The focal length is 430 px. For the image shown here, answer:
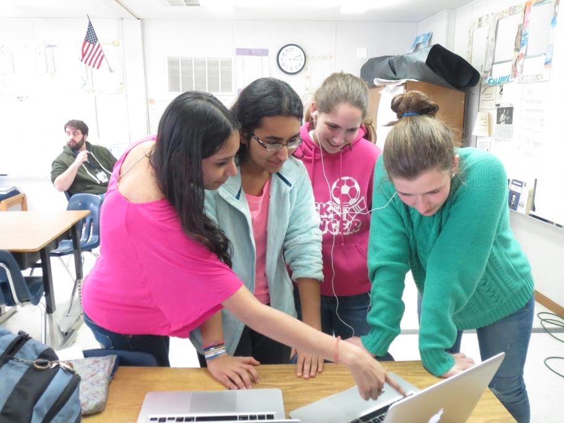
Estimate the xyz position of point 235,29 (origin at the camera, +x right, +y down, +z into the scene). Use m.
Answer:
(-0.53, -2.06, 4.83)

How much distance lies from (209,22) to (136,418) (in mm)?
4727

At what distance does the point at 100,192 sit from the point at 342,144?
3207mm

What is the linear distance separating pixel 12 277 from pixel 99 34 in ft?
11.8

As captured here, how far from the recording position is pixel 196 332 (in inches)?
42.9

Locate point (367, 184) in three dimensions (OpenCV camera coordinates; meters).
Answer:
(0.28, -0.09, 1.40)

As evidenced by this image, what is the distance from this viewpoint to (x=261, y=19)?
4.80 m

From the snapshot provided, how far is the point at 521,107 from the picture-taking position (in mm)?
3135

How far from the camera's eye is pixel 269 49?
193 inches

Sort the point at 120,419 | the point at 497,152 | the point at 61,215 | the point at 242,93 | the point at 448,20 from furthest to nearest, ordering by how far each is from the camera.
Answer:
the point at 448,20 > the point at 497,152 > the point at 61,215 > the point at 242,93 > the point at 120,419

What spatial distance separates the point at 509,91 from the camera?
329cm

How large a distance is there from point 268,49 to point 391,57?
142cm

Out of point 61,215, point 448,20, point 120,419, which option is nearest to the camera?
point 120,419

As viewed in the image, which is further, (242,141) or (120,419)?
(242,141)

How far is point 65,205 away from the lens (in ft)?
16.9

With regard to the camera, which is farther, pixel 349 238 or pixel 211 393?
pixel 349 238

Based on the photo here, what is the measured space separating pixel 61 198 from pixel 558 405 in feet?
16.7

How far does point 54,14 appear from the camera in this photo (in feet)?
15.2

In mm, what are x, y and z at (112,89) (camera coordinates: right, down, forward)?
(-1953, -1398, 4891)

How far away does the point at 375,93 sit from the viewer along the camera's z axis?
4547mm

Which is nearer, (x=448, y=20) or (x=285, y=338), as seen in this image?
(x=285, y=338)

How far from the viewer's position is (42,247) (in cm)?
221

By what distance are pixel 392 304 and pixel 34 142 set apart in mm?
5068
